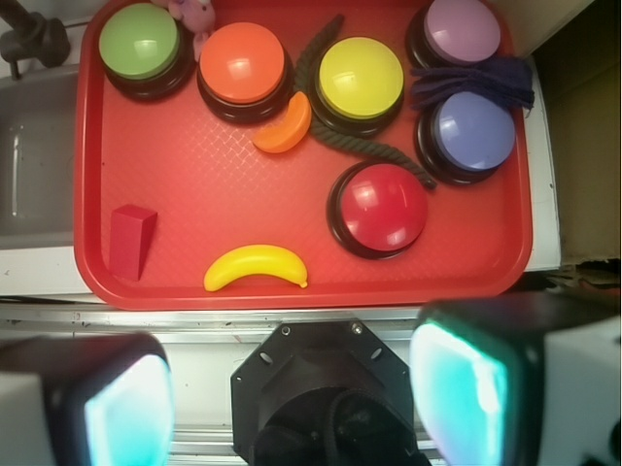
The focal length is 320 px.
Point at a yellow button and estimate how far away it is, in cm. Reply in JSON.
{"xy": [361, 80], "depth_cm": 26.0}
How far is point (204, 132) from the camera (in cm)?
28.8
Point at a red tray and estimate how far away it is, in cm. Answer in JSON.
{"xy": [193, 174], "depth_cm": 28.6}
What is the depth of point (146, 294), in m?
0.273
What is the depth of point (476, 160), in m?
0.264
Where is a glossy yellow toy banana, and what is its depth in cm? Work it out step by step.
Position in the image: (254, 267)
Endpoints: (208, 269), (304, 265)
Span in pixels = √((304 - 208)² + (269 - 265)²) = 96 px
Real span ≈ 8.2 cm
Depth = focal length · real span / span in pixels = 320 · 8.2 / 96 = 27.3 cm
